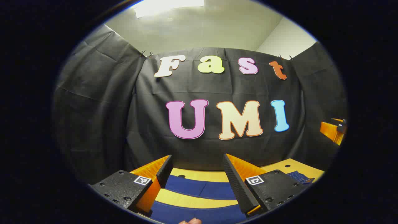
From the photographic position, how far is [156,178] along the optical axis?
0.237 ft

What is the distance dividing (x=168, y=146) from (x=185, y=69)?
40.5 centimetres

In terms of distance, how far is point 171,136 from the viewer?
394mm

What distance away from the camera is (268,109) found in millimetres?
337

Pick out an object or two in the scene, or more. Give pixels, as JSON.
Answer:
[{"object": "table", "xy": [295, 166]}]

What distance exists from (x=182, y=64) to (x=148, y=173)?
494 millimetres

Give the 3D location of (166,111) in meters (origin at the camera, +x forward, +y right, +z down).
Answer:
(0.404, -0.135, -0.012)

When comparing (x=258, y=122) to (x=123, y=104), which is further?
(x=123, y=104)

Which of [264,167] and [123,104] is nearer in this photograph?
[264,167]

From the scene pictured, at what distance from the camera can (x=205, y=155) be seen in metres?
0.37

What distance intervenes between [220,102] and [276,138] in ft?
1.01

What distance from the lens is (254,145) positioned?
0.33 metres

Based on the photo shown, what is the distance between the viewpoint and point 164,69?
1.450ft

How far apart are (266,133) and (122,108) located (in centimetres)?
73.8

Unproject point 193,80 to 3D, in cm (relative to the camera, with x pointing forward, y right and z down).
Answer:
(41.0, -2.3, -16.4)

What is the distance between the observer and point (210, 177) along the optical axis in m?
0.34

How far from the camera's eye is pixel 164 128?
1.308ft
